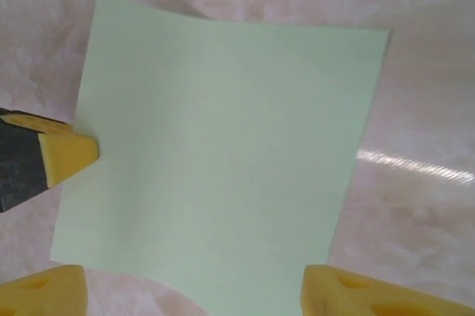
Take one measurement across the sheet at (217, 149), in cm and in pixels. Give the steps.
Physical size ~ 18.9 cm
Edge pixels: (188, 297), (242, 23)
Size in the image = sqrt((242 - 188)**2 + (297 - 23)**2) = 279 px
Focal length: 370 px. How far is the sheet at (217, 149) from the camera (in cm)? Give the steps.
Distance = focal length * physical size / size in the image = 370 * 18.9 / 279 = 25.1 cm
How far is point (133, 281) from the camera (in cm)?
29.4
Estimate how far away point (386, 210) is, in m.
0.18
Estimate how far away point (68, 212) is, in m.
0.27
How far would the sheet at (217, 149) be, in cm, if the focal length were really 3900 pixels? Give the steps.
Distance = focal length * physical size / size in the image = 3900 * 18.9 / 279 = 264.2 cm
